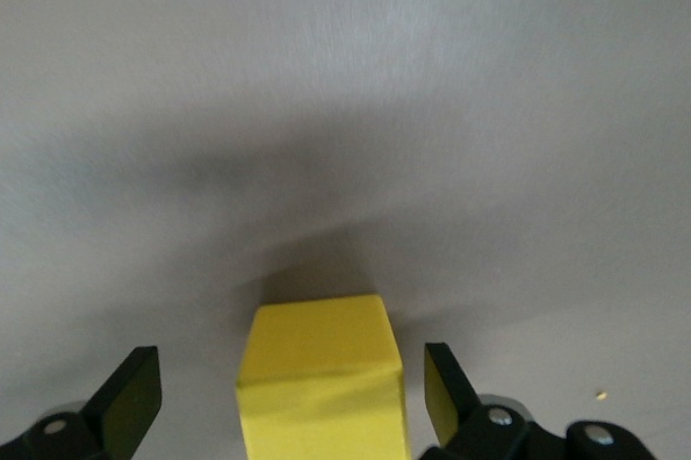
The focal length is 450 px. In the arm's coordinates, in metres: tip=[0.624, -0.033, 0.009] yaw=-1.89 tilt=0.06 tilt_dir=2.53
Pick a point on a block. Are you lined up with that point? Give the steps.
Block: at (321, 385)
Going straight down, the gripper lands at: (292, 352)
Gap right in the picture: about 0.010 m
Gap up in the picture: about 0.010 m (measured in the arm's xy plane; from this camera angle, the point appears below the landing spot)
Picture right, in the arm's axes = (cos(yaw), sin(yaw)) = (cos(-1.89), sin(-1.89)) = (-0.314, -0.949)
Picture up, in the arm's axes = (-sin(yaw), cos(yaw)) = (0.949, -0.314)
Move = gap right * picture right + gap up * picture up = 0.010 * (-0.314, -0.949) + 0.010 * (0.949, -0.314) = (0.006, -0.013) m
Goal = tip + move = (0.624, -0.033) + (0.006, -0.013) = (0.630, -0.046) m
Distance to move = sqrt(0.006^2 + (-0.013)^2) = 0.014 m
Lined up (within 0.02 m)? 0.014 < 0.02, so yes
